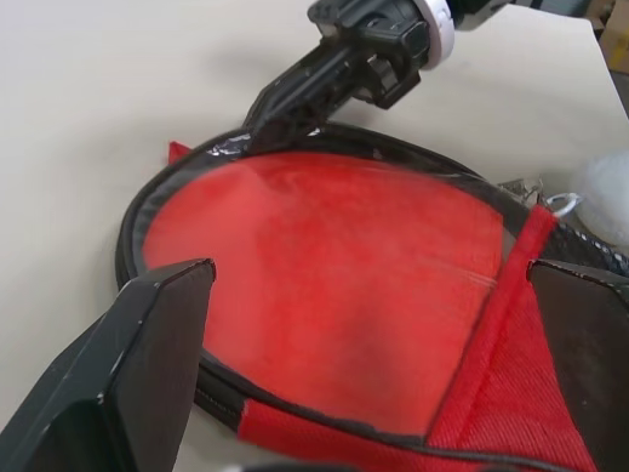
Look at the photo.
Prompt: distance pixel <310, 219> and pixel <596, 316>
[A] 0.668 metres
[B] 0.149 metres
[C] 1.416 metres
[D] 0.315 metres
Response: B

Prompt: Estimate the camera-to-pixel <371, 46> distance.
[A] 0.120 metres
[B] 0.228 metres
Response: B

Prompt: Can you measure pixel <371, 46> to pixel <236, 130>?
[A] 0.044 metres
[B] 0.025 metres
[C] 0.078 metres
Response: C

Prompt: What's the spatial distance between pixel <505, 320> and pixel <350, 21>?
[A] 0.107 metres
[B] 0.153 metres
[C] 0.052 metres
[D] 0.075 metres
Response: B

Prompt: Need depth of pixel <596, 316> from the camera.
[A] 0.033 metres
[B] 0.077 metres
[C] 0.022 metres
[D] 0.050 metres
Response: B

